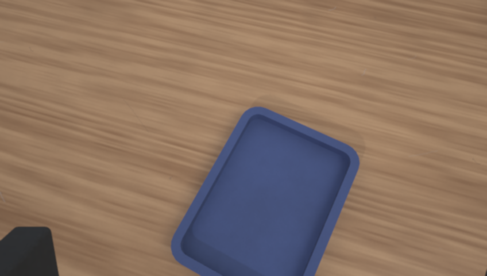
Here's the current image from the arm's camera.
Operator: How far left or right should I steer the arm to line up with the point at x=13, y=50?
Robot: 7.1 inches to the left.
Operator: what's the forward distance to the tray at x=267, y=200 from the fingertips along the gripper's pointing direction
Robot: 4.8 inches.
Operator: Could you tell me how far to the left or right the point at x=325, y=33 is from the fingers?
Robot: 2.3 inches to the right.
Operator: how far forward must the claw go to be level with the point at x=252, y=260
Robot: 3.9 inches.
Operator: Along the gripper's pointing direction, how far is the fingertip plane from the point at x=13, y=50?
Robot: 8.1 inches.
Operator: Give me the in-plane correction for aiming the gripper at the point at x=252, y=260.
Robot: 0.0 inches to the left, 2.9 inches down.
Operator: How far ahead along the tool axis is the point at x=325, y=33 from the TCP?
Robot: 8.0 inches.
